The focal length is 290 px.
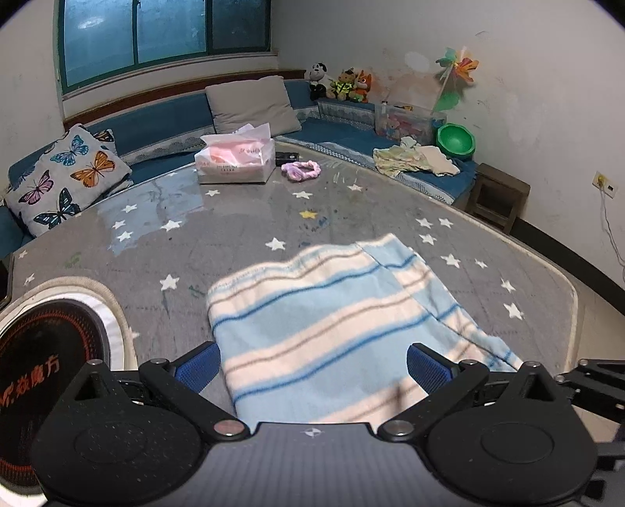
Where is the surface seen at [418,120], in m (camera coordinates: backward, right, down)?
(-1.521, 0.637, -0.947)

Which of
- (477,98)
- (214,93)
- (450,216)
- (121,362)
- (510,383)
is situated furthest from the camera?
(214,93)

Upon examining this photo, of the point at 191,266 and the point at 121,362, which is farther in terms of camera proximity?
the point at 191,266

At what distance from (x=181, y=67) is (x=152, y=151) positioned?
3.501 ft

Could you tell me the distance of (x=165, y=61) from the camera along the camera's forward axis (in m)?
1.77

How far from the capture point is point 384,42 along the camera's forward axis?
1562mm

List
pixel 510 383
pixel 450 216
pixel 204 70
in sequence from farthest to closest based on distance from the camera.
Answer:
1. pixel 204 70
2. pixel 450 216
3. pixel 510 383

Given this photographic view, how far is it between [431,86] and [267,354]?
2.04 metres

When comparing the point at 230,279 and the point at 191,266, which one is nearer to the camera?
the point at 230,279

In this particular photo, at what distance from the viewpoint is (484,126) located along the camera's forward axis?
141.5 cm

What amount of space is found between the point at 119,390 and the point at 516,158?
6.469 ft

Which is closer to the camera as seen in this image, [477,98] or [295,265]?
[295,265]

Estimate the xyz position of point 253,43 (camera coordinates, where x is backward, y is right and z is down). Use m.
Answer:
(-2.203, -0.617, -2.337)

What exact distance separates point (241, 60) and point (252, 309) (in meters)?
2.89

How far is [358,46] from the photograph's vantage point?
1729 mm

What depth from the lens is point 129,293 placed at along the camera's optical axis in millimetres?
262

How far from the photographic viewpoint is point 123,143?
1.32 metres

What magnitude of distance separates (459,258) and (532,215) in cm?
167.2

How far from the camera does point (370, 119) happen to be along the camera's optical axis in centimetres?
177.5

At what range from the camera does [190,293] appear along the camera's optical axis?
26.6cm

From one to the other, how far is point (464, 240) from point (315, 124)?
2.00m

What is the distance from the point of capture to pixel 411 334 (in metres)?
0.20

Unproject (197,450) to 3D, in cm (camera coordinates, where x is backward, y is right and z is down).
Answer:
(-4.7, -2.3, 3.5)
